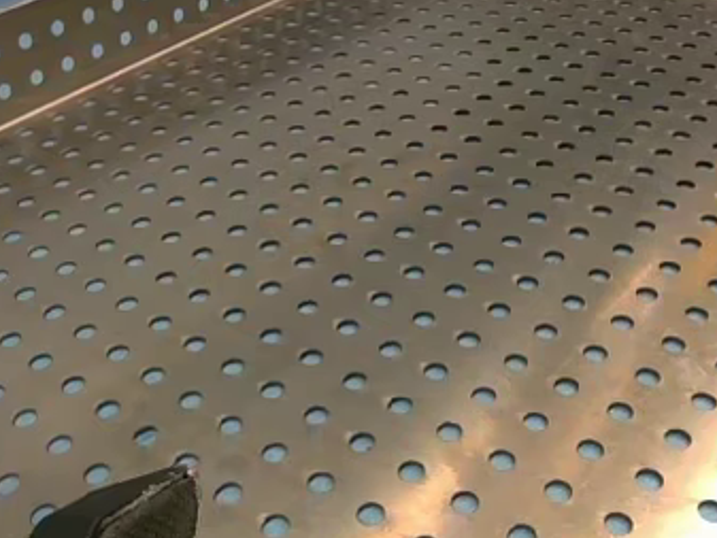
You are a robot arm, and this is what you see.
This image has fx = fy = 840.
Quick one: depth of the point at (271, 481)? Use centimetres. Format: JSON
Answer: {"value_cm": 21.5}
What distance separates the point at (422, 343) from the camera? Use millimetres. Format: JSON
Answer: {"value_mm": 253}
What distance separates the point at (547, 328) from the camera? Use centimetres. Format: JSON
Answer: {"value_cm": 25.9}
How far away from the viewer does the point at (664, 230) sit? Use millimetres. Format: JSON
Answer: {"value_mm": 293}
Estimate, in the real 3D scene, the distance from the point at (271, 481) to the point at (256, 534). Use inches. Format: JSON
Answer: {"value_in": 0.7}
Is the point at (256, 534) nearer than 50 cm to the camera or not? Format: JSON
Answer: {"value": true}
